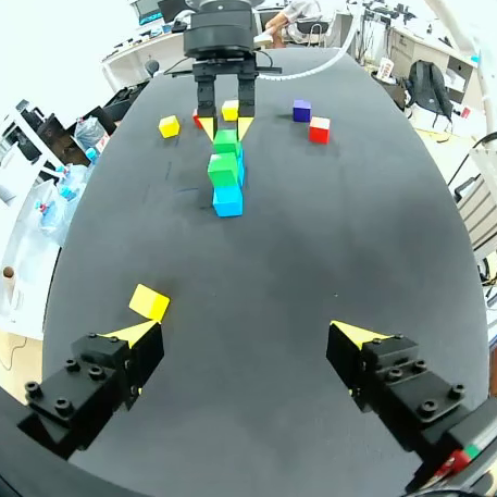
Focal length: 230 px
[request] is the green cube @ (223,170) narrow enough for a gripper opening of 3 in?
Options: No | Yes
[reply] Yes
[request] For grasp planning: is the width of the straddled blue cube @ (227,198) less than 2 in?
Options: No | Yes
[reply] Yes
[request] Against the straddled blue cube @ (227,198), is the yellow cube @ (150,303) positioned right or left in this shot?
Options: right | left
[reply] left
